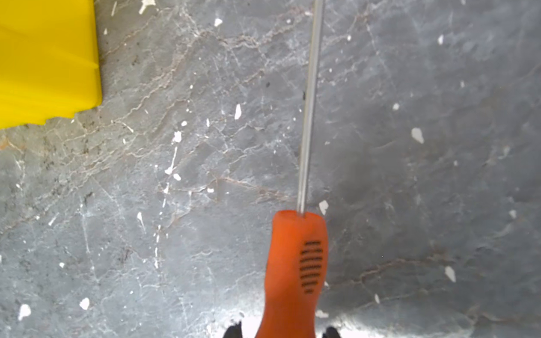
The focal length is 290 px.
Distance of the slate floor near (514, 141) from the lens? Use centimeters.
I'd say 11.0 centimeters.
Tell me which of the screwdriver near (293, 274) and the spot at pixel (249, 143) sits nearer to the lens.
That's the screwdriver near (293, 274).
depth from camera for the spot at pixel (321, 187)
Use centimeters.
13.5 centimeters from the camera.
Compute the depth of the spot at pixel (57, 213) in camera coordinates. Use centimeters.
Around 18.7 centimeters.
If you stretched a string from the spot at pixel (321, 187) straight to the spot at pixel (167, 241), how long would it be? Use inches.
Straight line: 3.5 inches.
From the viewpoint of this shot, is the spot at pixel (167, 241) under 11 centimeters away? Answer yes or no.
no
